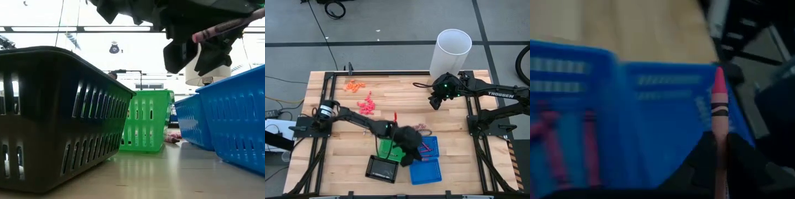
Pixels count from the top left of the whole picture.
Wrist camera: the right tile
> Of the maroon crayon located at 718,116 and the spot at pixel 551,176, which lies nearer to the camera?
the maroon crayon located at 718,116
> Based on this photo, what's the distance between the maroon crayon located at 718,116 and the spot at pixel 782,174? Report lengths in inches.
1.7 in
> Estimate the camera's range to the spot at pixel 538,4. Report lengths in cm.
25.9 cm
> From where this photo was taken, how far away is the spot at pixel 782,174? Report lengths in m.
0.061 m
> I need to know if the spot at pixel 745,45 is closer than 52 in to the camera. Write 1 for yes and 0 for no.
1
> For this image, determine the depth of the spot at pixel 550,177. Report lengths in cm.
18.6 cm
